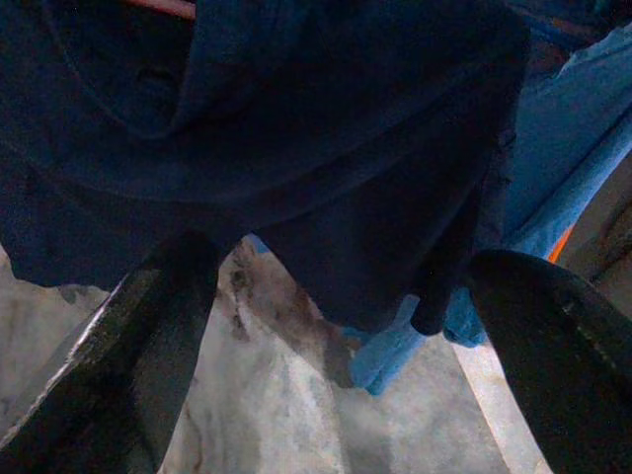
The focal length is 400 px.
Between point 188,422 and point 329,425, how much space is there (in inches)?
9.88

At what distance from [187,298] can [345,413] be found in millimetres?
753

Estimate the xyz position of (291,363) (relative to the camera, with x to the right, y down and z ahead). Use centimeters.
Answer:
(-6.0, 25.4, 79.3)

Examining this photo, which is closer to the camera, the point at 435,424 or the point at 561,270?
the point at 561,270

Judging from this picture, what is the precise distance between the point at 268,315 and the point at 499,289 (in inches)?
31.14

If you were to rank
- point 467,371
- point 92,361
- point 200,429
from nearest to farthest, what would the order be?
point 92,361 < point 200,429 < point 467,371

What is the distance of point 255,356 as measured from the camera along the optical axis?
0.785 metres

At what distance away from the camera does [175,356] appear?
0.073 meters

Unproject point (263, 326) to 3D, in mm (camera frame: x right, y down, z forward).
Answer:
(-122, 188, 830)

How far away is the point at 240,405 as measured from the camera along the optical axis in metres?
0.724

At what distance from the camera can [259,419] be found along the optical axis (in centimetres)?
71.6

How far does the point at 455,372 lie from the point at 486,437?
13.3 centimetres

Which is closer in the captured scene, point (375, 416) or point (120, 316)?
point (120, 316)

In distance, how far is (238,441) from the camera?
688 millimetres

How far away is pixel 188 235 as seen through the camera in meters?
0.090

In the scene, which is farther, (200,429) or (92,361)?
(200,429)

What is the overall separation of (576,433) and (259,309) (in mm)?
816

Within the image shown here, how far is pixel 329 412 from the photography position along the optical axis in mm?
749

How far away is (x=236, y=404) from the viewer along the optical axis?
0.724 meters

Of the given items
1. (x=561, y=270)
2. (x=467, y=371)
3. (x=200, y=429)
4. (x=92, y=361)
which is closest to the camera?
(x=92, y=361)

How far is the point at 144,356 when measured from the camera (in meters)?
0.062

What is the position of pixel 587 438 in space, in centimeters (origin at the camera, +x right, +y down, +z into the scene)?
(4.2, 3.2, 6.3)

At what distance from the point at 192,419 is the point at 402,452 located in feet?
1.256
